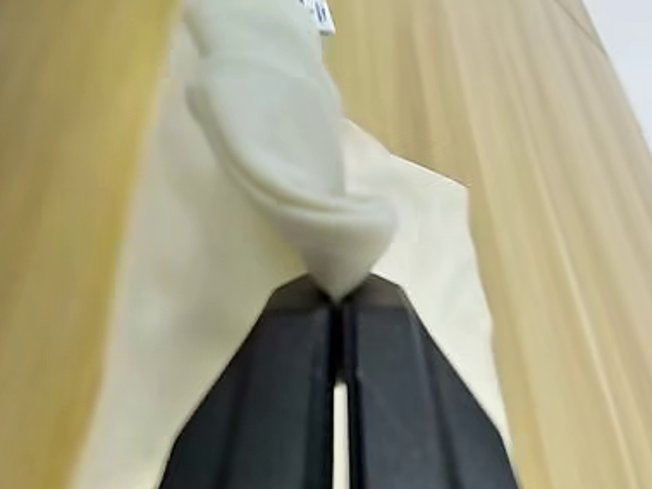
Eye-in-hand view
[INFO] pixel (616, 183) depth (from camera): 624 millimetres
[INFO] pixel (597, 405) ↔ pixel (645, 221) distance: 309 millimetres
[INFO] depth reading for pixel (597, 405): 416 millimetres
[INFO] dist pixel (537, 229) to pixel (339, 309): 432 millimetres
